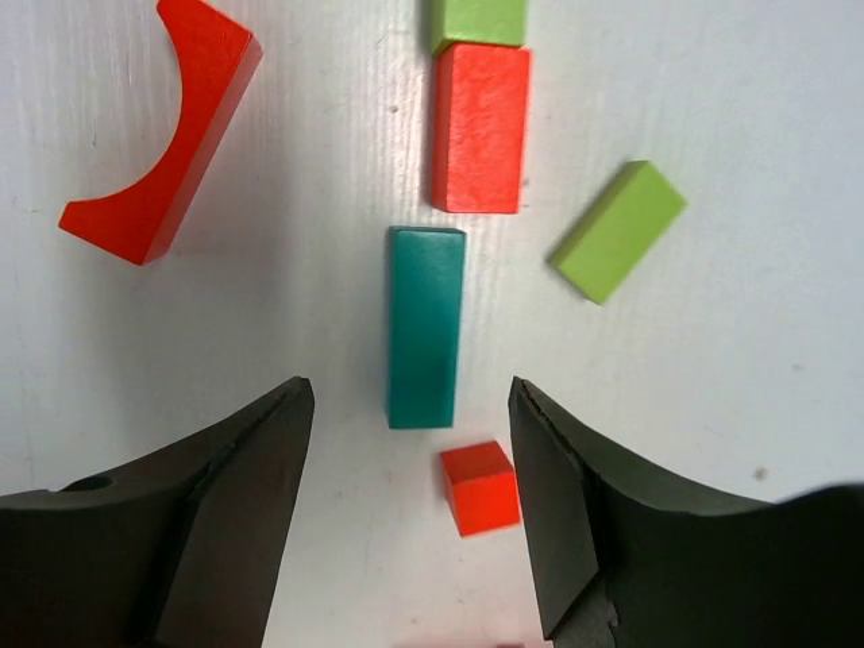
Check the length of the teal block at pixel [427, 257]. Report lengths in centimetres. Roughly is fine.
~7 cm
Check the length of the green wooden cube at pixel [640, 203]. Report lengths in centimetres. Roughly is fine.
~5 cm
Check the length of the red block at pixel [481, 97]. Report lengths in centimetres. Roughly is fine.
~5 cm
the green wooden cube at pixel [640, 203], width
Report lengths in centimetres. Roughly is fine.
~3 cm
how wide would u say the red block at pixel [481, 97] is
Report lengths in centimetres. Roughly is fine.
~3 cm
